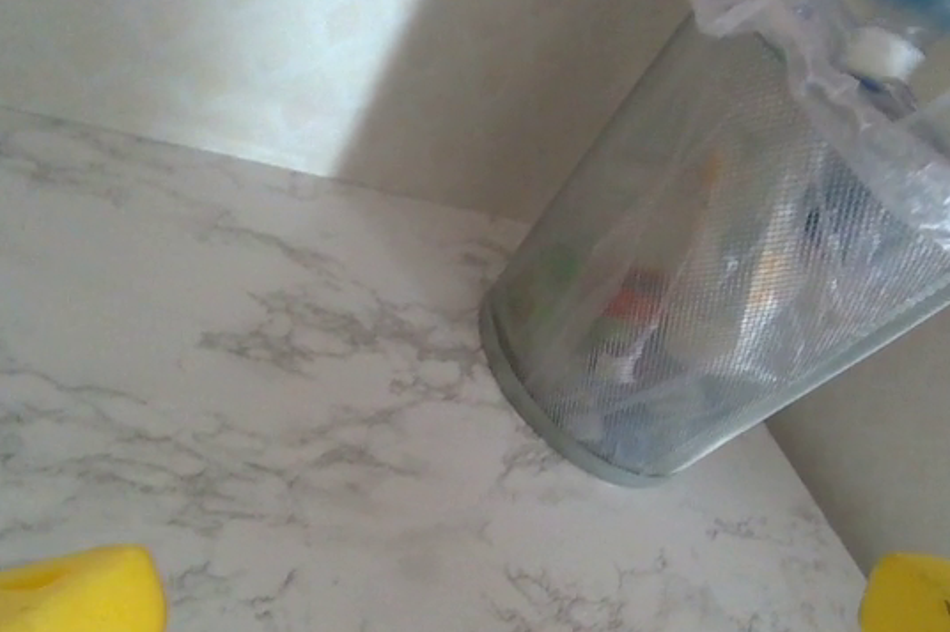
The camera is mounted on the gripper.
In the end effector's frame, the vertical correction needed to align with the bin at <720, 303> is 8.9 centimetres down.
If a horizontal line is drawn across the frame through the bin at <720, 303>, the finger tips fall below it.
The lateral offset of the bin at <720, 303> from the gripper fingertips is 11.7 centimetres to the right.
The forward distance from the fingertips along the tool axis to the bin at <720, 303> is 29.8 centimetres.
